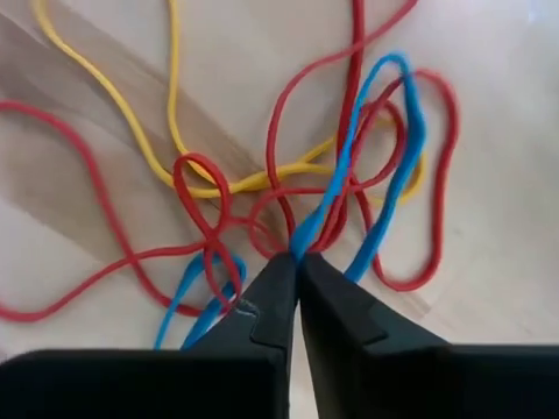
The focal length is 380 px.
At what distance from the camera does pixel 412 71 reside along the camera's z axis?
123 mm

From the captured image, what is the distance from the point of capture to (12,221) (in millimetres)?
112

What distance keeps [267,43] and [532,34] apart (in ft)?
0.294

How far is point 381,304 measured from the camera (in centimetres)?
7.5

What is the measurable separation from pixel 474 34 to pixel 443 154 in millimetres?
39

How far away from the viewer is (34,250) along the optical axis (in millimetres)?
115

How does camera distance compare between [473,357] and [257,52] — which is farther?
[257,52]

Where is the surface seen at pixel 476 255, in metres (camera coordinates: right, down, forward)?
(0.074, 0.017, 0.144)

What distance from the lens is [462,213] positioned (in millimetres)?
139

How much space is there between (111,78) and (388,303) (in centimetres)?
12.0

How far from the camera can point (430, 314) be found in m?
0.146

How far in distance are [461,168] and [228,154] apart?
8.1 centimetres

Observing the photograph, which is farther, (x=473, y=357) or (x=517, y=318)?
(x=517, y=318)

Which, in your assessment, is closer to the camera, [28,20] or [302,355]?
[28,20]

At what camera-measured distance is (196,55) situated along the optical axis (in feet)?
0.364

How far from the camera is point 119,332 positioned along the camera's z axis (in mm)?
126

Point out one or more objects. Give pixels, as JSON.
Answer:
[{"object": "blue rubber band", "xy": [362, 175]}, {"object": "yellow band", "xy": [117, 99]}]

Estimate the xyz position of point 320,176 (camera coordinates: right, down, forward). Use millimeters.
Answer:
(13, -11, 125)
